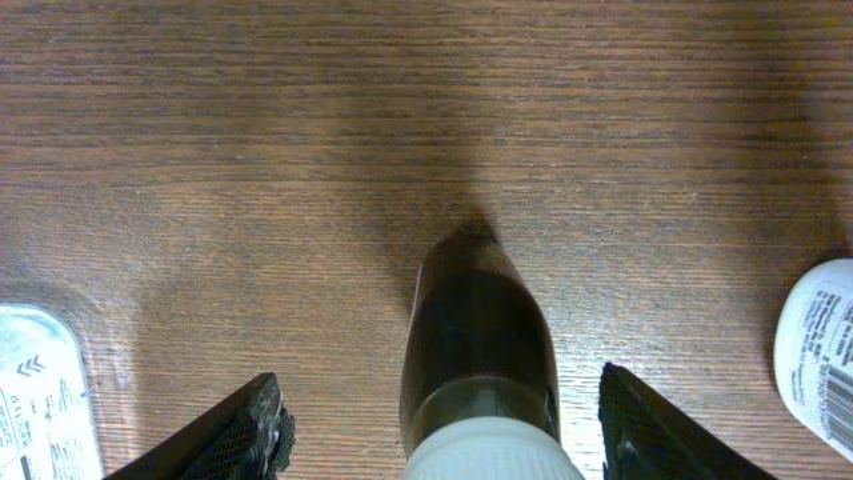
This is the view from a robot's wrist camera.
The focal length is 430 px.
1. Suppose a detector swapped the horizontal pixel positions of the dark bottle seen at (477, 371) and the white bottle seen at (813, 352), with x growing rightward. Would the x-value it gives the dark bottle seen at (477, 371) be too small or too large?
Too large.
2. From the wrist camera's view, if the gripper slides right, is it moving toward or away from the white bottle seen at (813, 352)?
Toward.
